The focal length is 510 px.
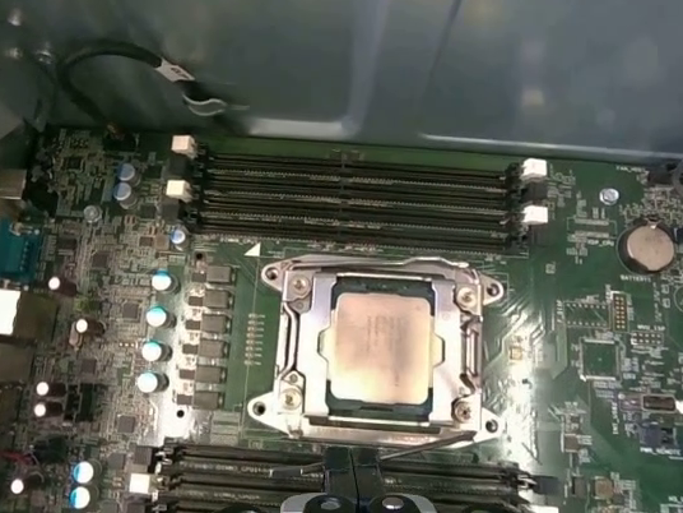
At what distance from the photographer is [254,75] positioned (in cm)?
19.4

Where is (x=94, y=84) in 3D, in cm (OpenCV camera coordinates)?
(-9.5, -6.6, 19.1)

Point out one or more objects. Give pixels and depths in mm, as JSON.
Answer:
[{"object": "silver square cpu cover", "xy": [302, 347], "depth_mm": 203}, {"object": "green circuit board", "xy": [576, 334], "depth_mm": 215}]

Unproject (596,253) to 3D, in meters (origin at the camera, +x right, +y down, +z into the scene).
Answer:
(0.111, -0.001, 0.224)

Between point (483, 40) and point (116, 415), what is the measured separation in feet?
0.633

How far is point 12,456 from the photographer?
172 mm

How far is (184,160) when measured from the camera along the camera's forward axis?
8.12 inches

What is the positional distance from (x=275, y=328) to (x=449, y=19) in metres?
0.129

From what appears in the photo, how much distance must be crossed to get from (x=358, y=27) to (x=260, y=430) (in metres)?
0.152

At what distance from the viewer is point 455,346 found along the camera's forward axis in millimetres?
204

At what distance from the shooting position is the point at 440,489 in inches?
7.57

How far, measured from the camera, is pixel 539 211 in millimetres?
207

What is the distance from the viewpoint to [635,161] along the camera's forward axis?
0.764 feet

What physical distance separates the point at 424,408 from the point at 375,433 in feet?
0.072

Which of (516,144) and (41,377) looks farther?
(516,144)

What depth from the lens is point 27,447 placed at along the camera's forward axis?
19.2 centimetres

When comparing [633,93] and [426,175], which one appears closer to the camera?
[633,93]

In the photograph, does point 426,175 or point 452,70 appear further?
point 426,175
